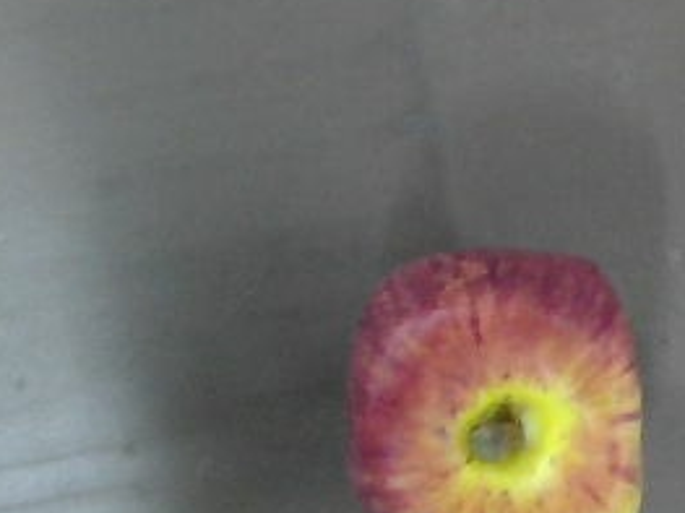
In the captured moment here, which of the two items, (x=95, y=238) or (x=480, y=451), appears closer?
(x=480, y=451)

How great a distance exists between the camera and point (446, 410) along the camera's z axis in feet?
0.738

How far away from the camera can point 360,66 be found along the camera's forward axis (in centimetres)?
27.5

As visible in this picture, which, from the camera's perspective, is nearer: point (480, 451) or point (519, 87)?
point (480, 451)

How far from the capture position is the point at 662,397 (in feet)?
0.943

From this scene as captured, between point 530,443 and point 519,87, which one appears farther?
point 519,87

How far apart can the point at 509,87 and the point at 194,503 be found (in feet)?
0.405

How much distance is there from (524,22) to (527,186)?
1.45 inches

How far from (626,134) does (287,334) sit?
3.54 inches

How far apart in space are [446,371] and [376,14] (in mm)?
91

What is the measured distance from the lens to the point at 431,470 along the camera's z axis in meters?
0.226

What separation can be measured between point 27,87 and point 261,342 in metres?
0.080

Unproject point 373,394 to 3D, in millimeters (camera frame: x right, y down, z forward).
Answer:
(6, 25, 225)

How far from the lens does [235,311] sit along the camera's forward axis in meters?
0.285

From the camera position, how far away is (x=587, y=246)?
0.281 meters

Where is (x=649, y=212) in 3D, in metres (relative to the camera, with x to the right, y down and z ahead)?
(0.070, -0.010, 0.280)

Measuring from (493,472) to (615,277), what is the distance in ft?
0.243

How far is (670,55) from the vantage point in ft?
0.898

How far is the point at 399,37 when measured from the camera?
27.4cm

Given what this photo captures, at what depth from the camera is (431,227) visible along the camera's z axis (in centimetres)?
28.1

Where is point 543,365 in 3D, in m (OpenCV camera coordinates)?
(0.036, 0.020, 0.223)
